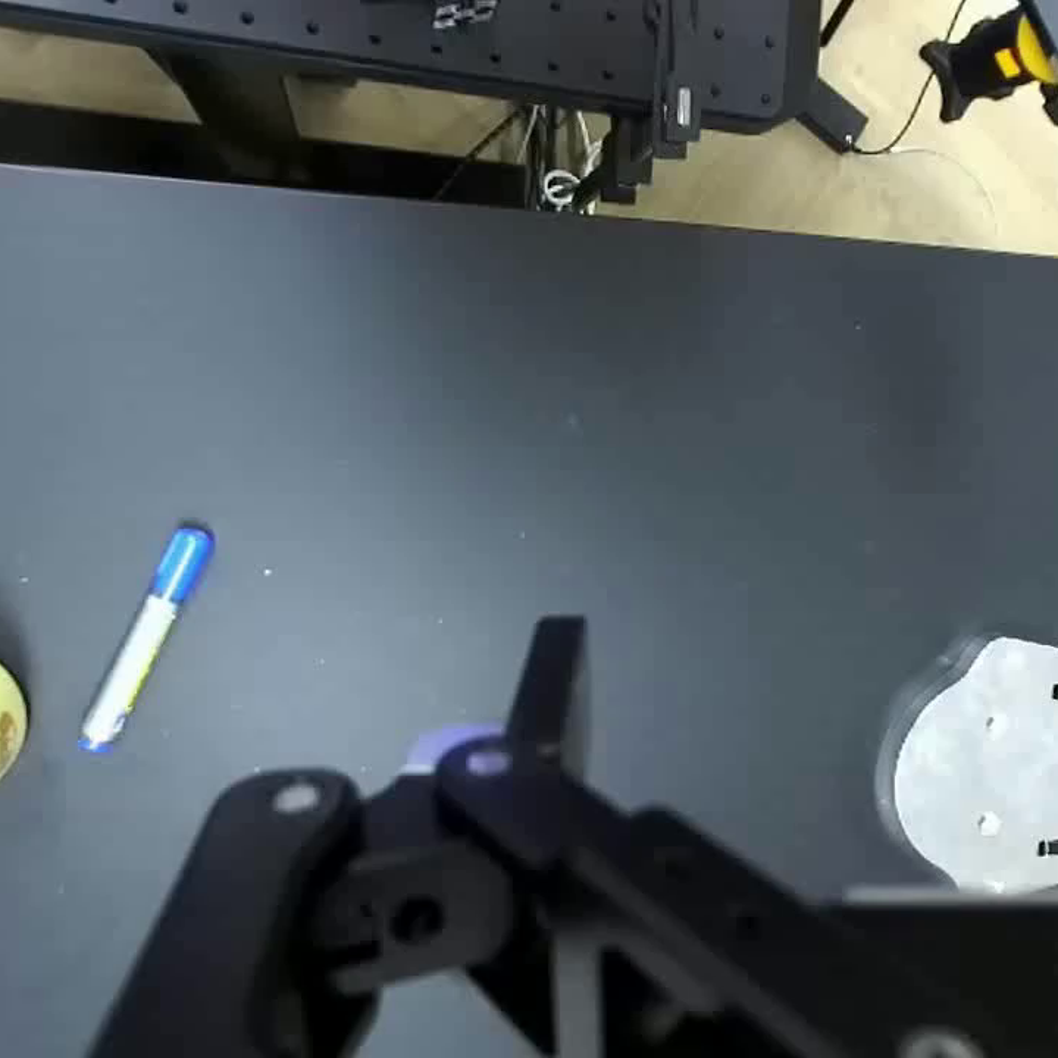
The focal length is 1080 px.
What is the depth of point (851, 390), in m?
0.693
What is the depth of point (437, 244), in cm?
60.9
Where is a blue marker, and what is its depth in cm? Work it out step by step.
Position in the image: (190, 545)
Endpoints: (93, 751), (199, 528)
Size in pixels = √((199 − 93)² + (751 − 528)²) = 247 px
Physical size ≈ 13.3 cm
Distance = focal length × physical size / size in pixels = 1080 × 13.3 / 247 = 58.2 cm
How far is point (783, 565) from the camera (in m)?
0.694
